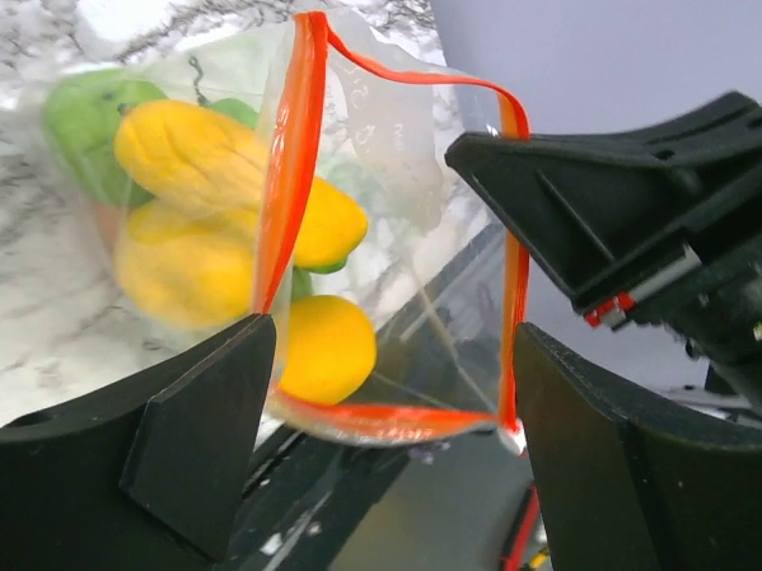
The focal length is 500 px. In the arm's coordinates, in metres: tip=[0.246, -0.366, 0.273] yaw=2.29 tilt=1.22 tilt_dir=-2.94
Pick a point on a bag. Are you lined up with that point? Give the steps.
Bag: pixel (394, 252)
Spot straight below the gripper: (68, 323)
Gap right in the image ≈ 0.312 m
Gap up in the image ≈ 0.071 m
Image right, in the arm's axes = (cos(yaw), sin(yaw)) = (cos(2.29), sin(2.29)) = (-0.659, 0.752)
Image up, in the arm's axes = (-sin(yaw), cos(yaw)) = (-0.752, -0.659)
Move = gap right × image right + gap up × image up = 0.312 × (-0.659, 0.752) + 0.071 × (-0.752, -0.659) = (-0.259, 0.188) m
New position = tip + move = (0.246, -0.366) + (-0.259, 0.188) = (-0.013, -0.178) m
Distance to move = √((-0.259)² + 0.188²) = 0.320 m
Lined up (within 0.02 m)? 0.320 ≥ 0.02, so no
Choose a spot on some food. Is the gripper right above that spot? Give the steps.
Food: pixel (332, 336)
Spot straight below the gripper: (68, 323)
Gap right in the image ≈ 0.088 m
Gap up in the image ≈ -0.008 m
Image right, in the arm's axes = (cos(yaw), sin(yaw)) = (cos(2.29), sin(2.29)) = (-0.659, 0.752)
Image up, in the arm's axes = (-sin(yaw), cos(yaw)) = (-0.752, -0.659)
Move = gap right × image right + gap up × image up = 0.088 × (-0.659, 0.752) + (-0.008) × (-0.752, -0.659) = (-0.052, 0.071) m
New position = tip + move = (0.246, -0.366) + (-0.052, 0.071) = (0.194, -0.295) m
Distance to move = √((-0.052)² + 0.071²) = 0.088 m
Lined up (within 0.02 m)? 0.088 ≥ 0.02, so no
